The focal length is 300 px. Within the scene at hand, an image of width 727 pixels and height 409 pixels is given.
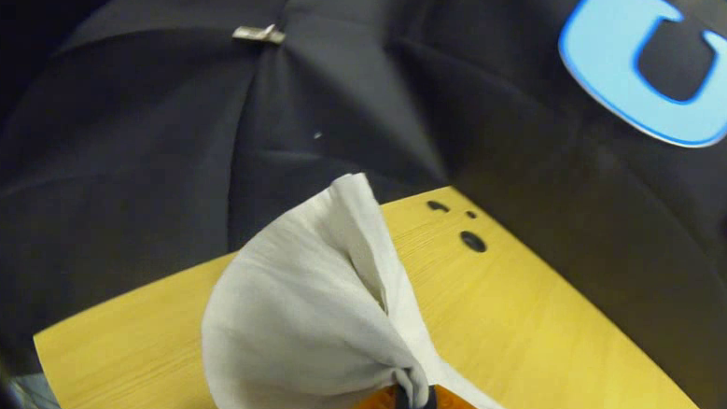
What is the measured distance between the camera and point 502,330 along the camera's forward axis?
1.053 ft

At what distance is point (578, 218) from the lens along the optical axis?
0.407m

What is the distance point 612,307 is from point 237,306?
61.4cm

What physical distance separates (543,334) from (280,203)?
1.838ft

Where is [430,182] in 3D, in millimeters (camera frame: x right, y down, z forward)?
(149, -58, 661)

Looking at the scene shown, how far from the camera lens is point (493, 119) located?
1.490ft

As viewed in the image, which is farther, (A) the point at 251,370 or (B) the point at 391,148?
(B) the point at 391,148

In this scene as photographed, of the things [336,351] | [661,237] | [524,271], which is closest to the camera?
[336,351]

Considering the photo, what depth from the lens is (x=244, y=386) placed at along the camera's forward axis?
0.456 ft

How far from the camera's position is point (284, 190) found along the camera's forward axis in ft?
2.006

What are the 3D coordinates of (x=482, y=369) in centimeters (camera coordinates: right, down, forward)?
(12.6, 20.3, 26.0)

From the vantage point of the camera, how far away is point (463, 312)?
33.4 cm

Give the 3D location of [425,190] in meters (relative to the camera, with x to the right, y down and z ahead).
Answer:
(0.138, -0.039, 0.669)

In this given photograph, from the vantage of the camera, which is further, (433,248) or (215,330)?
(433,248)

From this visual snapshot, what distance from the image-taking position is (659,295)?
0.293m

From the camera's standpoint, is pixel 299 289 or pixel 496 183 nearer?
pixel 299 289

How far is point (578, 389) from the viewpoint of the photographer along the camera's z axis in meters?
0.246

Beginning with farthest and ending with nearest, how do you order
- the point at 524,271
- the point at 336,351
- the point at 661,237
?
the point at 524,271 > the point at 661,237 > the point at 336,351

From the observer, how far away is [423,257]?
1.340 ft

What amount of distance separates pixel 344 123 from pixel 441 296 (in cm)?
41.0

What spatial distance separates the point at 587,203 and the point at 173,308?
56.7 centimetres

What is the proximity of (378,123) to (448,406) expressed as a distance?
0.569 meters

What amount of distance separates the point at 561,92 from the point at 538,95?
0.037 m
